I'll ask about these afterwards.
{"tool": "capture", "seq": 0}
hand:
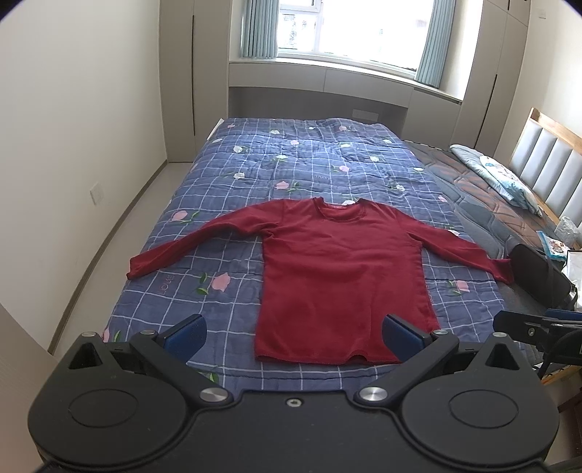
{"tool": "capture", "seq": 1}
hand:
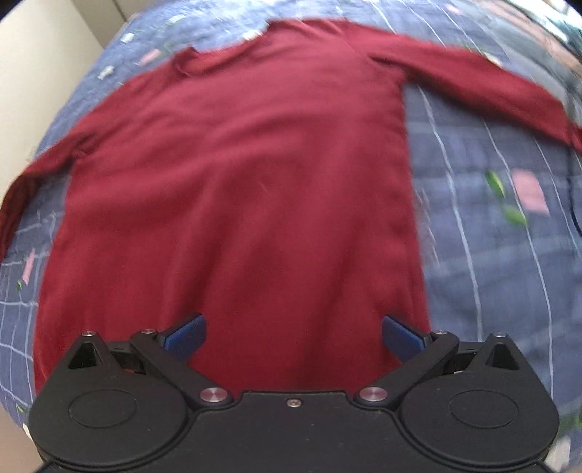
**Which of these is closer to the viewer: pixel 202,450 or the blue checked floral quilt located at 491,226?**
pixel 202,450

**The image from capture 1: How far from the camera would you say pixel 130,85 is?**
0.33 m

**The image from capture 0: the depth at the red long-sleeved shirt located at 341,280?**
0.60 m

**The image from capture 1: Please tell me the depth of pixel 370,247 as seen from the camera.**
0.17 m

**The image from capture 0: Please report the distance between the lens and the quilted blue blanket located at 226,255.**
0.63 m

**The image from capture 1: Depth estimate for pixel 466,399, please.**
0.05 m

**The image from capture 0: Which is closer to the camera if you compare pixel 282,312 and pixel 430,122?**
pixel 282,312

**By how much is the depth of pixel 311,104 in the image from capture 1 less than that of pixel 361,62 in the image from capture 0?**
1.82 m

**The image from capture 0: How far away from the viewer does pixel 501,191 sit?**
1.15 m

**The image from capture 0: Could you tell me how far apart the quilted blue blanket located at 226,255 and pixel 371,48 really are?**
2.50 m

